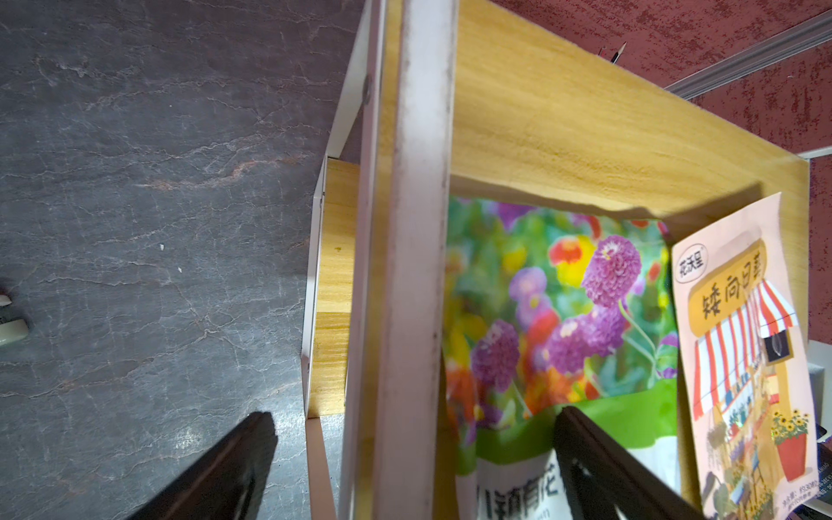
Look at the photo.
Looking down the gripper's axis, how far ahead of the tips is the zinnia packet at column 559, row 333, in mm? around 10 mm
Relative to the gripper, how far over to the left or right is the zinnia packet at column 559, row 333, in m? right by 0.046 m
